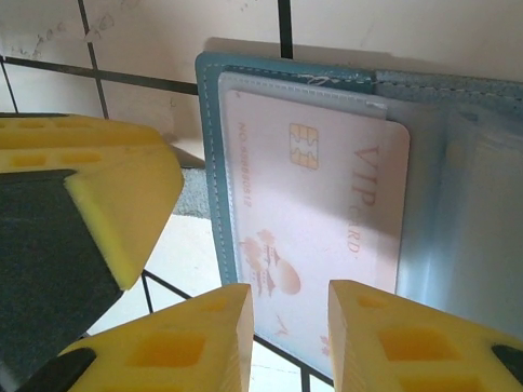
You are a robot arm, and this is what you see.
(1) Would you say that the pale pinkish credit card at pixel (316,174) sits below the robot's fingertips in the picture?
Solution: No.
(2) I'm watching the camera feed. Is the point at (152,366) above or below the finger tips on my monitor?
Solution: Below.
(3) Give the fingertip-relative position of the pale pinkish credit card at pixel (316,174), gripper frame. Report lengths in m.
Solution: Right 0.007 m / up 0.016 m / forward 0.029 m.
